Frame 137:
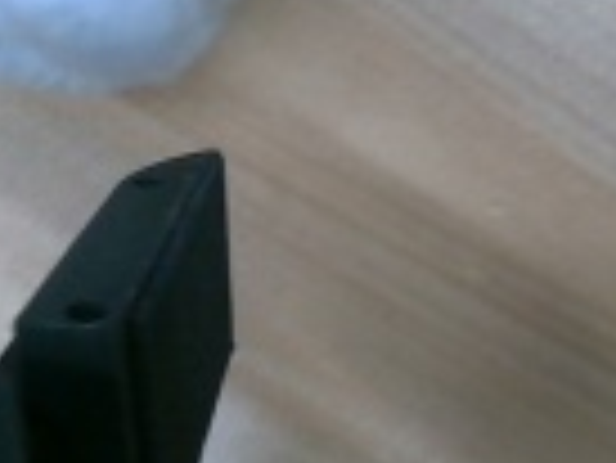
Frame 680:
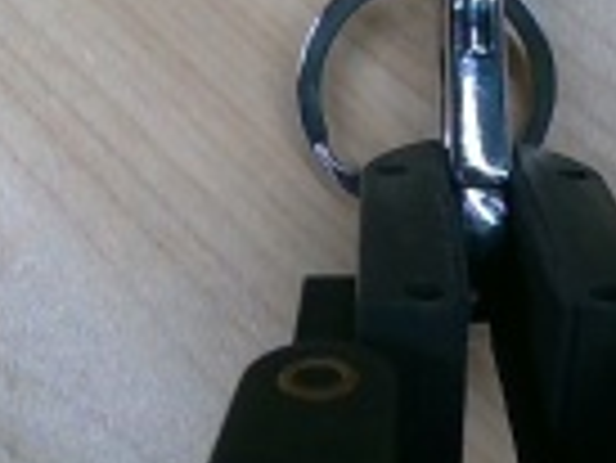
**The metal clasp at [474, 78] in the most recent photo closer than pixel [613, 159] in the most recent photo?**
Yes.

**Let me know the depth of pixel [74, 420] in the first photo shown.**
Estimated at 7 centimetres.

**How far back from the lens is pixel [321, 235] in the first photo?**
Pixel [321, 235] in the first photo sits about 13 centimetres away.

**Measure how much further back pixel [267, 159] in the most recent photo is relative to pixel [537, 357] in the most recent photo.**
Roughly 4 centimetres farther from the camera.

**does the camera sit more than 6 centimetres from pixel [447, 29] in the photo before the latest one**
Yes.

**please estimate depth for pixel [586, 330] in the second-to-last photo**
Pixel [586, 330] in the second-to-last photo sits about 12 centimetres away.

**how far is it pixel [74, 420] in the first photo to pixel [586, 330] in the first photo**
The distance is about 7 centimetres.

